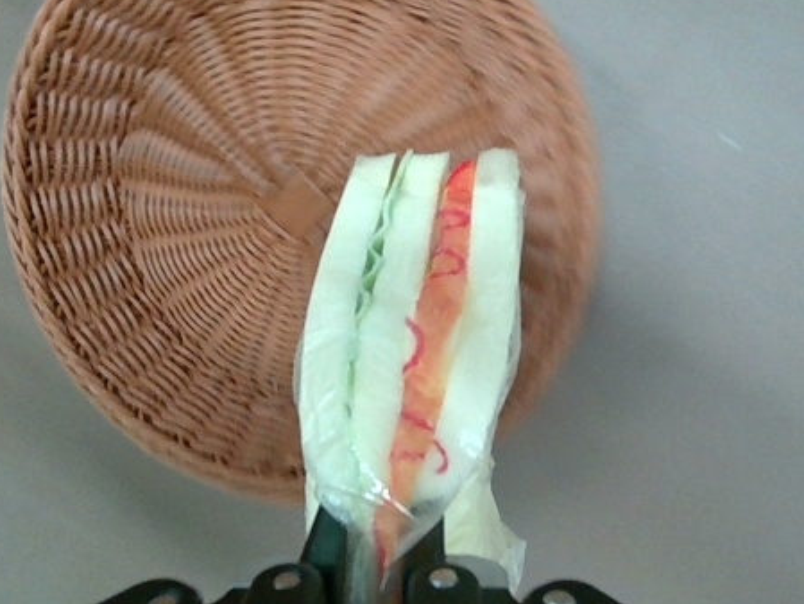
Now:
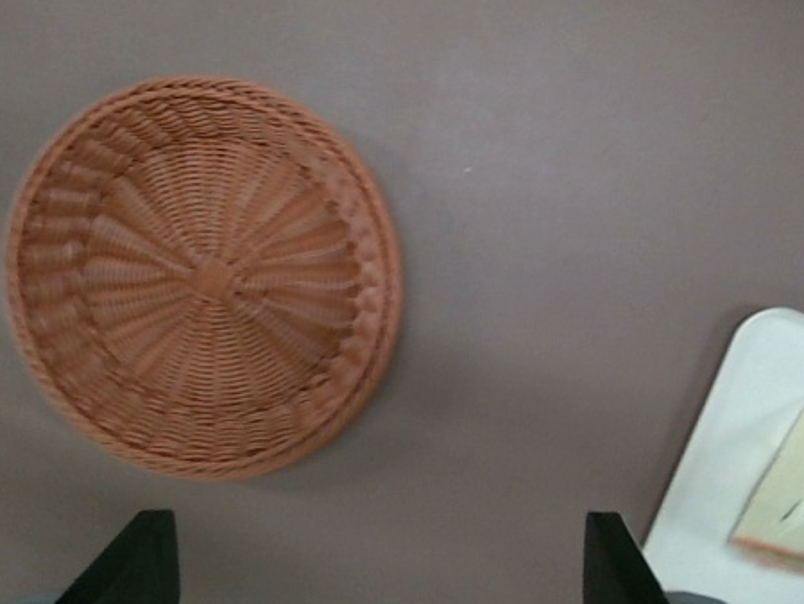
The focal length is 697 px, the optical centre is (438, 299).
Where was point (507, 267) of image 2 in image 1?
[740, 309]
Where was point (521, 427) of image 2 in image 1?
[679, 537]
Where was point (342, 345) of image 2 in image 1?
hidden
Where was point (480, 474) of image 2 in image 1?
[598, 578]
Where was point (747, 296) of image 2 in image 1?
out of view
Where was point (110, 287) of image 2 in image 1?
[154, 177]
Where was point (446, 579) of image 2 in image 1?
out of view
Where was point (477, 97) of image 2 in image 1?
[787, 27]
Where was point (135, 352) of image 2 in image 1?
[169, 276]
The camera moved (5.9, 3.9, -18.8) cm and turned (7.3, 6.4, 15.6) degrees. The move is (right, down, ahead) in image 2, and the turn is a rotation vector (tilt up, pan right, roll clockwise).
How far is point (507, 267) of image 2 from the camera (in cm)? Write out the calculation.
Match in image 1: (740, 309)
Lens distortion: small
Without the rotation = (740, 309) rotated by (-7.3, -6.4, -15.6) degrees = (657, 327)
Disparity in x = 657 - 507 = 150 px
Pixels from centre = 657 - 438 = 219 px
Depth = (focal length × move right - pixels from centre × move ahead) / disparity = (697 × 5.9 - 219 × (-18.8)) / 150 = (4112.3 - (-4117.2)) / 150 = 8229.5 / 150 = 54.9 cm
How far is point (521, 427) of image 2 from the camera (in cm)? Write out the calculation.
Match in image 1: (679, 537)
Lens distortion: small
Without the rotation = (679, 537) rotated by (-7.3, -6.4, -15.6) degrees = (671, 563)
Disparity in x = 671 - 521 = 150 px
Pixels from centre = 671 - 438 = 233 px
Depth = (focal length × move right - pixels from centre × move ahead) / disparity = (697 × 5.9 - 233 × (-18.8)) / 150 = (4112.3 - (-4380.4)) / 150 = 8492.7 / 150 = 56.6 cm
